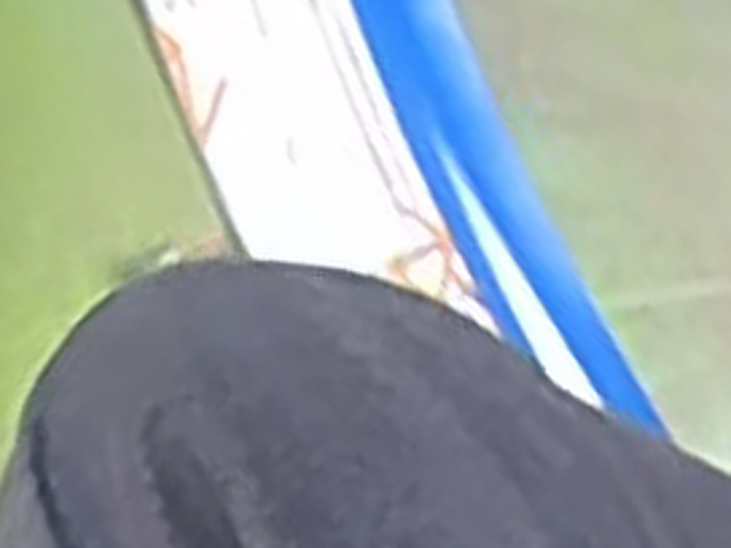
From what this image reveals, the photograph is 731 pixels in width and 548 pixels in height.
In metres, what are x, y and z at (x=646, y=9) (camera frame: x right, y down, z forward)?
(0.249, -0.236, 1.848)

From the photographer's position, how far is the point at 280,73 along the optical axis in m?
1.410

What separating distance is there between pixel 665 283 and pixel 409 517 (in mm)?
1263

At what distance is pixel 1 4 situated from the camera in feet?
4.221

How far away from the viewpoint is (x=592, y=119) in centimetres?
168.2

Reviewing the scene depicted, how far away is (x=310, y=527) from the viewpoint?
39.8 centimetres

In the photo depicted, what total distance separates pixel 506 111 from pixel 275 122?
0.872 ft

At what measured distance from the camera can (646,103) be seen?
176.3 centimetres

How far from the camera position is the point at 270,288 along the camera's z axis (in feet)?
1.453

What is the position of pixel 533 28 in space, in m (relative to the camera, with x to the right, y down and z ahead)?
(0.135, -0.199, 1.673)

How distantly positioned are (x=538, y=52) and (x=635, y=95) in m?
0.132

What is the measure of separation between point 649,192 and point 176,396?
4.318 ft

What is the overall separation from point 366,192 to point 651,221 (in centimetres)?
34.6

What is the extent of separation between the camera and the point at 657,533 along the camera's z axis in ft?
1.373

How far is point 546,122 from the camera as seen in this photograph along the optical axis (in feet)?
5.332

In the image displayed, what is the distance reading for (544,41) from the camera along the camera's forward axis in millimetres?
1683

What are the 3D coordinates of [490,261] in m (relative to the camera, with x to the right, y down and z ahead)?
(0.088, -0.009, 1.471)

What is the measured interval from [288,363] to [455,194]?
3.514ft
